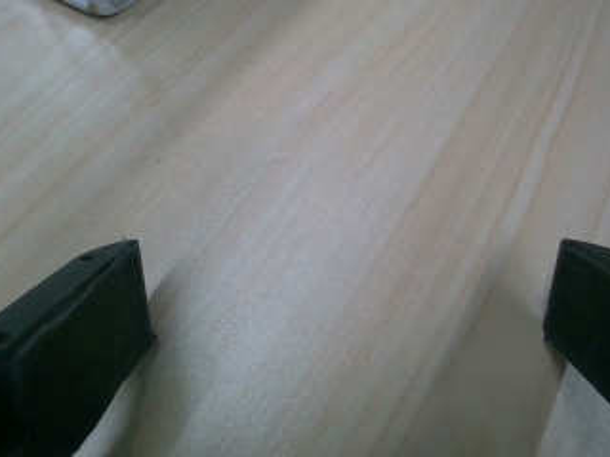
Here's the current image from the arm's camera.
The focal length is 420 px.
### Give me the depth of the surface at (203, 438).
I'd estimate 10.6 centimeters.

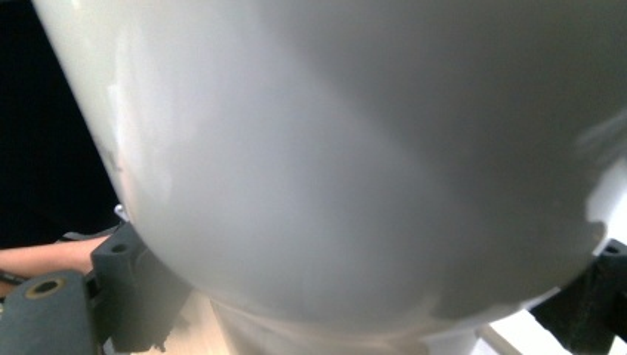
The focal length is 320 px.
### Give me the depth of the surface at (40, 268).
I'd estimate 39.7 centimeters.

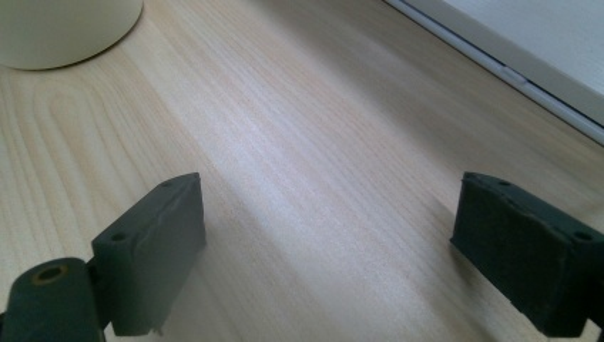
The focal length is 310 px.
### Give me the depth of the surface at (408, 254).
I'd estimate 10.0 centimeters.

